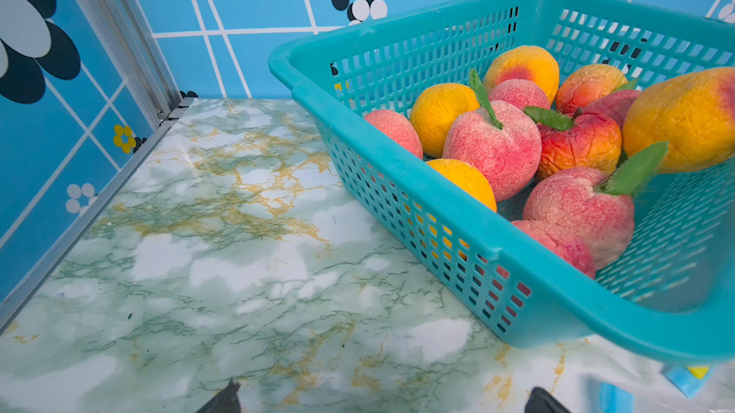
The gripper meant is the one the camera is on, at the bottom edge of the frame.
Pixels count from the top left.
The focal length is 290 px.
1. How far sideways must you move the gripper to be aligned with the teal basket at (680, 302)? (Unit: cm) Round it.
10 to the right
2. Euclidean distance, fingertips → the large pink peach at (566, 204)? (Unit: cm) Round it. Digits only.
16
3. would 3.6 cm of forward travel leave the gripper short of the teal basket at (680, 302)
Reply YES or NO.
NO
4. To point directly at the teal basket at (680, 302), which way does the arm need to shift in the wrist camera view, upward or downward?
up
